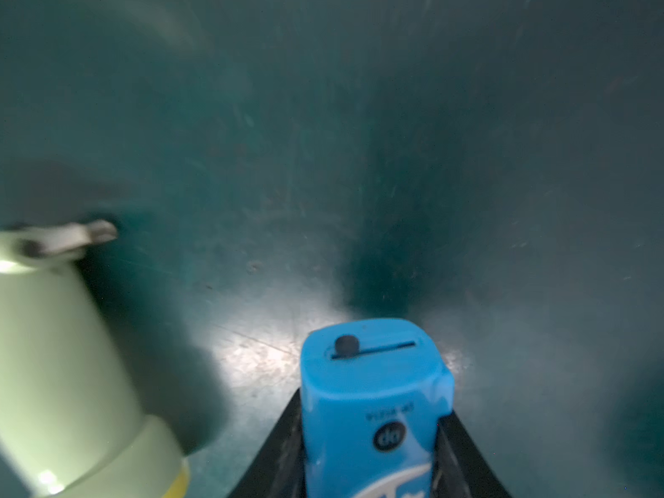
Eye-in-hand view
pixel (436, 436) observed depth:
0.075 meters.
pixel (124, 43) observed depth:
0.108 meters.
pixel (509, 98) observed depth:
0.091 meters.
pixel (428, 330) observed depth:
0.116 meters.
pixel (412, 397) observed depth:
0.064 meters.
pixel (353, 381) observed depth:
0.065 meters.
